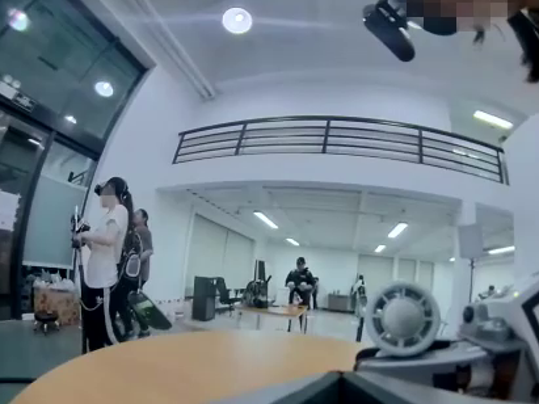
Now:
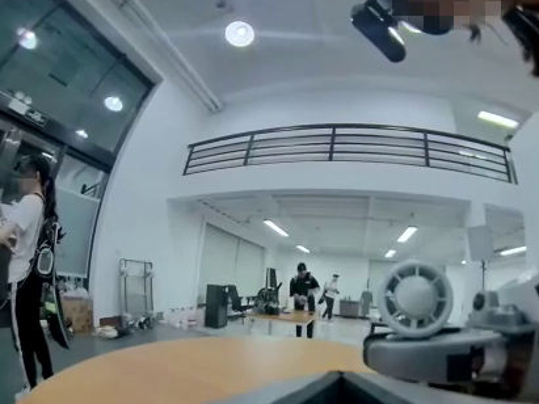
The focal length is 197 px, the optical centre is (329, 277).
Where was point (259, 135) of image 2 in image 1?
[251, 125]
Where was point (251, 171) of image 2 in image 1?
[242, 161]
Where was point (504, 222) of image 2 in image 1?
[494, 221]
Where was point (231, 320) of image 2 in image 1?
[219, 313]
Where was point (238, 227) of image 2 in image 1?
[227, 218]
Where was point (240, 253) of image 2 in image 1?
[229, 245]
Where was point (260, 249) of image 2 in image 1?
[249, 241]
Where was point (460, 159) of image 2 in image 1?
[454, 157]
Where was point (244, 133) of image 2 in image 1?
[237, 122]
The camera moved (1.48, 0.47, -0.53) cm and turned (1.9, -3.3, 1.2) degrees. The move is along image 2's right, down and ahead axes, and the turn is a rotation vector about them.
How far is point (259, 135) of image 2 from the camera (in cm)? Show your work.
Same point in image 1: (251, 125)
Lens distortion: too large to triangulate
Depth by eye ≈ 254.7 cm
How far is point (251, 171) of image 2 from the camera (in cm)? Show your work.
Same point in image 1: (242, 161)
Lens distortion: too large to triangulate
Depth by eye ≈ 235.7 cm
